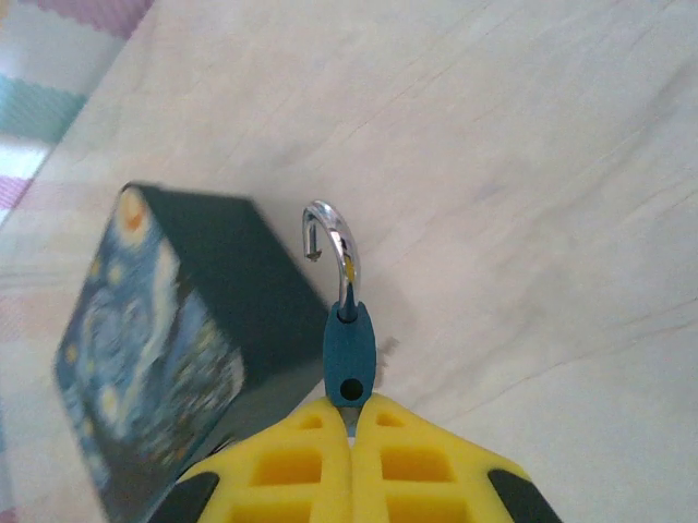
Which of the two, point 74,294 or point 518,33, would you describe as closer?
point 518,33

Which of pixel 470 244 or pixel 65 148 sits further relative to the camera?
pixel 65 148

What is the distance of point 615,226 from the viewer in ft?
0.505

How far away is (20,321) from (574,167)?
2.215 ft

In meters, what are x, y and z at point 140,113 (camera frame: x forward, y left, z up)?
(0.354, 0.170, 0.124)

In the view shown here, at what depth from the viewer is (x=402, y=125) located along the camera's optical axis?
205 millimetres

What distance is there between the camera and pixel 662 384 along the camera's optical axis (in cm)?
14.7

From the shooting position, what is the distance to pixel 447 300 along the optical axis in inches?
7.66

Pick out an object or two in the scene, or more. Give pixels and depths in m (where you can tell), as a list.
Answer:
- teal padlock (349,354): 0.093 m
- shackle (327,242)
- table (524,196): 0.173 m

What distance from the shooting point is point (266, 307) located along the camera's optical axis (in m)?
0.203

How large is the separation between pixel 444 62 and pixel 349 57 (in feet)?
0.182

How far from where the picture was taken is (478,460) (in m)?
0.065

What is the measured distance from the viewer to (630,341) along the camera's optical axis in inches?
5.99

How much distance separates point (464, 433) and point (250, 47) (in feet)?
0.829

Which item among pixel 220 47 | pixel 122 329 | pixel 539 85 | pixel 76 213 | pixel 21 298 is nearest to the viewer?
pixel 539 85

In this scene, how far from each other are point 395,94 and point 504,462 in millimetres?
181

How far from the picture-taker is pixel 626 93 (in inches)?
5.91

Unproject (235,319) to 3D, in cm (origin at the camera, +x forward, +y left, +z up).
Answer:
(18.5, 4.7, -2.5)
